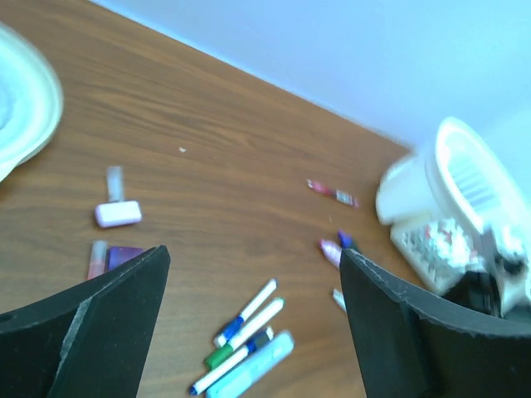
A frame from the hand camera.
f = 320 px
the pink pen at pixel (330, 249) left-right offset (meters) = right: 0.101
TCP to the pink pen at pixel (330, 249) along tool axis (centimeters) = 19.5
